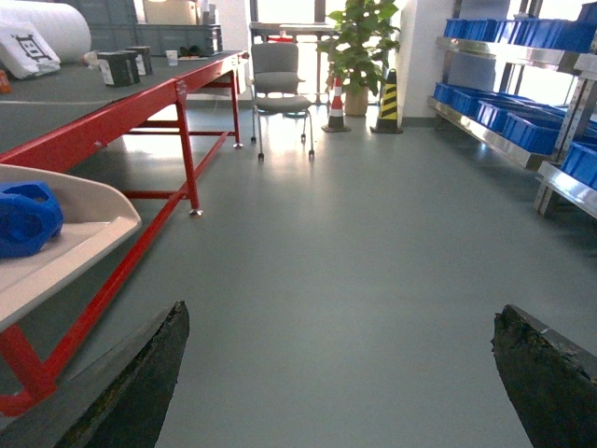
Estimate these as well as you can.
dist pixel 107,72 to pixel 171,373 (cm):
184.9
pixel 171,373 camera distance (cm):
8.9
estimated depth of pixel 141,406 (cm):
7.6
